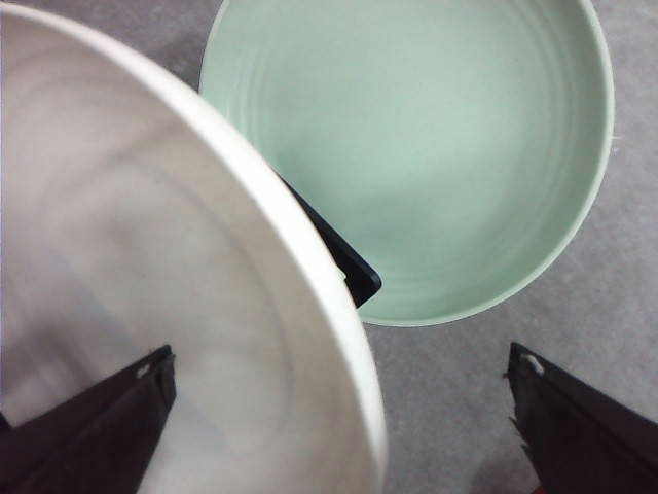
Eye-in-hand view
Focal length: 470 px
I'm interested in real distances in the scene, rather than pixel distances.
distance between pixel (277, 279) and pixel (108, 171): 6 centimetres
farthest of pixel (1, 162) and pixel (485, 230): pixel (485, 230)
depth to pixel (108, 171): 14 centimetres
